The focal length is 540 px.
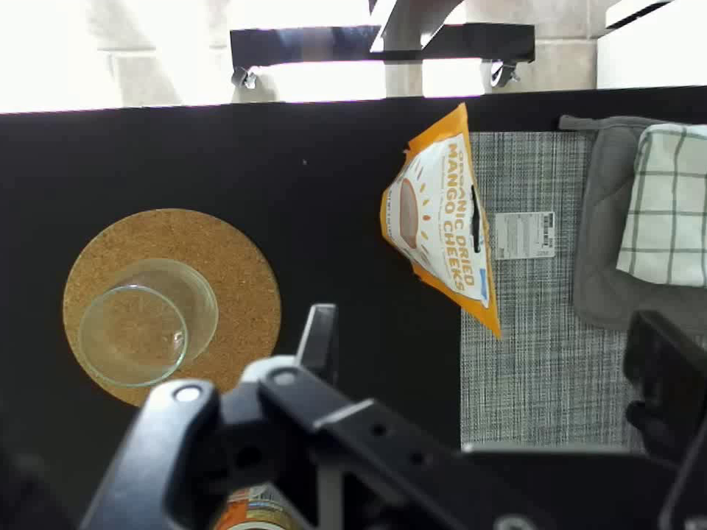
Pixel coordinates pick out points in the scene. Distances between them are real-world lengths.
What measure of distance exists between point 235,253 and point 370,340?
15.0 centimetres

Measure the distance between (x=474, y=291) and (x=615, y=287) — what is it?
24.0 cm

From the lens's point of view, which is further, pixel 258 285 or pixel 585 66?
pixel 585 66

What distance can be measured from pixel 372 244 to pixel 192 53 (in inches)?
36.69

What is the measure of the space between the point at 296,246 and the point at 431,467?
424 mm

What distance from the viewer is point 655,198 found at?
48.7cm

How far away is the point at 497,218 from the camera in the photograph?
510 millimetres

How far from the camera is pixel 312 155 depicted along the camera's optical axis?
489 mm

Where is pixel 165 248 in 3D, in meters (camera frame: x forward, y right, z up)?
(0.486, -0.166, 0.015)

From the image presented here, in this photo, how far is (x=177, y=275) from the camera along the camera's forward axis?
0.474 metres

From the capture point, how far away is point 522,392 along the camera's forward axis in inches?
21.18

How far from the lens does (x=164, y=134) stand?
1.562 feet

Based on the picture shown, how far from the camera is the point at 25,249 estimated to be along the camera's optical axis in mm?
479

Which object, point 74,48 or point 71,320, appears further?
point 74,48

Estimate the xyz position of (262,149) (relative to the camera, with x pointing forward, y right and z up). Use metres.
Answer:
(0.484, -0.080, 0.103)

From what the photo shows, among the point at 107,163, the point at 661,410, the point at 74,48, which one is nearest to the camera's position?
the point at 661,410

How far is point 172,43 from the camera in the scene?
122.1cm
